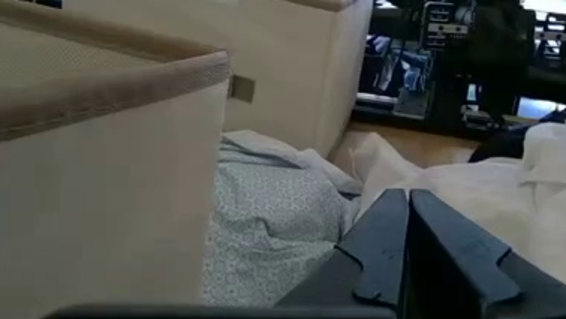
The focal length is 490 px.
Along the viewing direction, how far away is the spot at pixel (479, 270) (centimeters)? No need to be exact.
roughly 7 cm
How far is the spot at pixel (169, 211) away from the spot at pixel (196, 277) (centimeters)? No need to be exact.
roughly 4 cm
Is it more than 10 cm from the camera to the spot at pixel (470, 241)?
no
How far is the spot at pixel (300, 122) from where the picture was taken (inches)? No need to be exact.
roughly 20 in
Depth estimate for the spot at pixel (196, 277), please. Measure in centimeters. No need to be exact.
roughly 19 cm
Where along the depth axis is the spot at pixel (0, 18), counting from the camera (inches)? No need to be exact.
roughly 9 in
